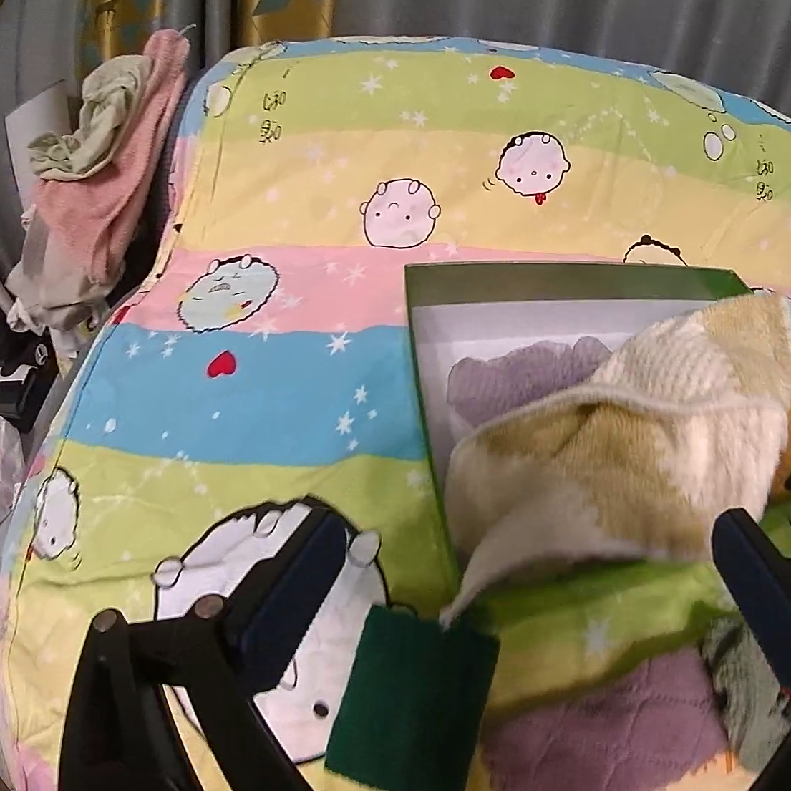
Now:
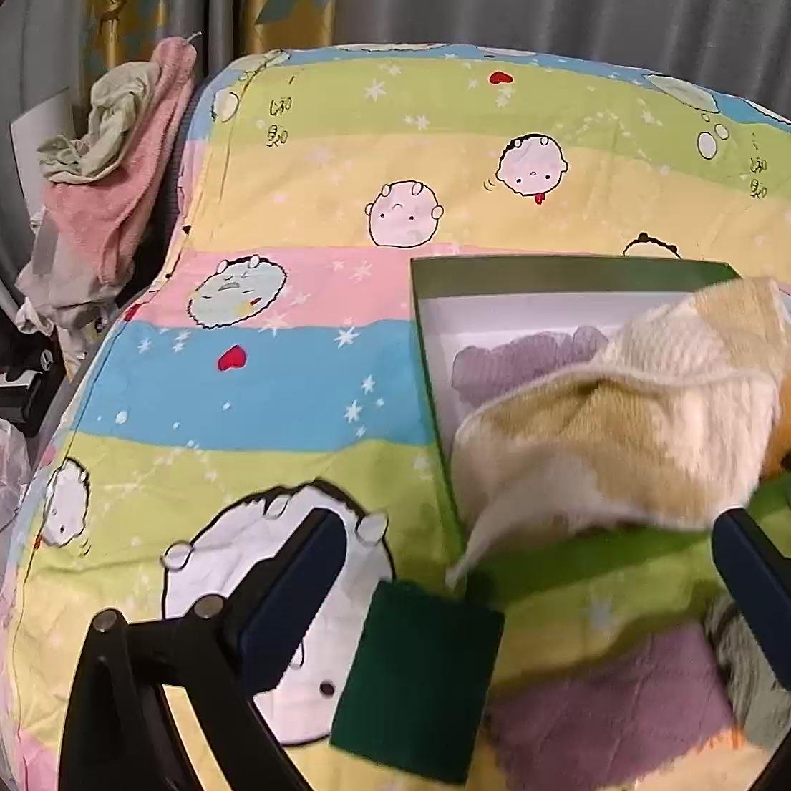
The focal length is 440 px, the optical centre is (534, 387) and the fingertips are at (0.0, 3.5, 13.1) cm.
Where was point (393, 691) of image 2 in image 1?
[386, 715]
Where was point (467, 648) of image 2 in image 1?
[461, 673]
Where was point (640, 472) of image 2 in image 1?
[641, 501]
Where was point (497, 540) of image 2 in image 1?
[492, 577]
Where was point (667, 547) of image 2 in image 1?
[667, 571]
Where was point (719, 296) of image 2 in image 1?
[727, 312]
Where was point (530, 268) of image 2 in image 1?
[529, 275]
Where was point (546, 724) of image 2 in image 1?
[541, 748]
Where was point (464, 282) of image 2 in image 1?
[459, 289]
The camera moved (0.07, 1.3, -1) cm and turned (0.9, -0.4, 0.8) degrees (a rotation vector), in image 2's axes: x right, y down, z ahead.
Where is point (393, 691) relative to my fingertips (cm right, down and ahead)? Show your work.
Match in image 1: (386, 715)
Lens distortion: too large to triangulate
Depth by eye: about 14.8 cm
Right of the camera: about -6.0 cm
Down from the camera: about 13.0 cm
From the fingertips = (right, down, depth) - fingertips = (-6.0, 13.0, 14.8) - (0.0, 3.5, 13.1) = (-6.0, 9.5, 1.7) cm
Would closing now pinch that exact spot? no
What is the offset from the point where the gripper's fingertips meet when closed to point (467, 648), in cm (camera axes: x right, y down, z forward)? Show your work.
Match in image 1: (461, 673)
Lens distortion: too large to triangulate
Depth by eye: about 16.7 cm
Right of the camera: about -2.9 cm
Down from the camera: about 11.4 cm
From the fingertips = (right, down, depth) - fingertips = (-2.9, 11.4, 16.7) - (0.0, 3.5, 13.1) = (-2.9, 7.9, 3.6) cm
Would closing now pinch that exact spot? no
